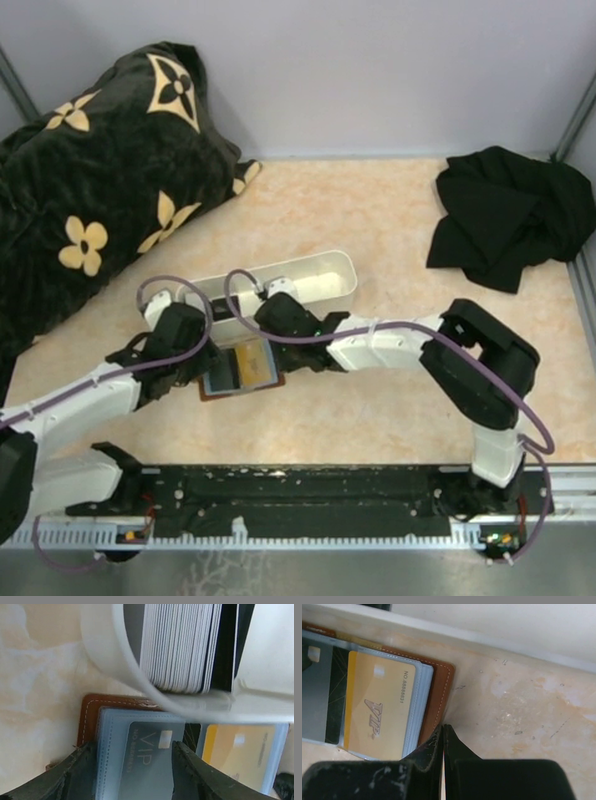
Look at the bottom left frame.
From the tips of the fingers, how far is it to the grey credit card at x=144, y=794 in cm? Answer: Something like 3.2 cm.
